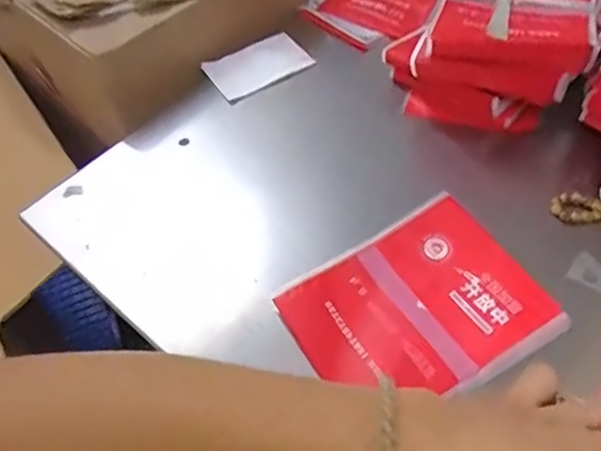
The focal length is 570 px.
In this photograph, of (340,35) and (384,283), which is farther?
(340,35)

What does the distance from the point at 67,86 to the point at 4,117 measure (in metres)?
0.377

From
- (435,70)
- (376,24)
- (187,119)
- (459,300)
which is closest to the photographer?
(459,300)

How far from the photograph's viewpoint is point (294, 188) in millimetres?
632

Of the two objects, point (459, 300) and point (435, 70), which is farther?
point (435, 70)

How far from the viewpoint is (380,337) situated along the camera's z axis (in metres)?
0.385

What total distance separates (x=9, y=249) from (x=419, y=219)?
1.129m

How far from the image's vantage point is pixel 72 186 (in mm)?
502

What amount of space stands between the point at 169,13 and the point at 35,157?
71.9 centimetres

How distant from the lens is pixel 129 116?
64.4cm

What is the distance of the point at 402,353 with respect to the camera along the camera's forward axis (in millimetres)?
376

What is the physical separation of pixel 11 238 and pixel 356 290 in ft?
3.603

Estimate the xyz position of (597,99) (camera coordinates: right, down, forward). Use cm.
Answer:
(23.8, -10.1, 45.9)

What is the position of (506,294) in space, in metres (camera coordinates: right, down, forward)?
(0.141, 0.047, 0.391)

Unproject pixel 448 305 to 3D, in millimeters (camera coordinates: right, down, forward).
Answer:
(103, 55, 397)

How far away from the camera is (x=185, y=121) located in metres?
0.549

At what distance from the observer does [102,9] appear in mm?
552

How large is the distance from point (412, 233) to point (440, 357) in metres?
0.098

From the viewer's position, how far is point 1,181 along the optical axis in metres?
1.145

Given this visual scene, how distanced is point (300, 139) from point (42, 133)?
0.704m

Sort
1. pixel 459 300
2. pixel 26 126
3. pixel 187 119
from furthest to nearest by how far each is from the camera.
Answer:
1. pixel 26 126
2. pixel 187 119
3. pixel 459 300

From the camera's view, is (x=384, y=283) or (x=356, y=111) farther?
(x=356, y=111)

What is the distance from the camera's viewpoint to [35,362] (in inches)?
10.31
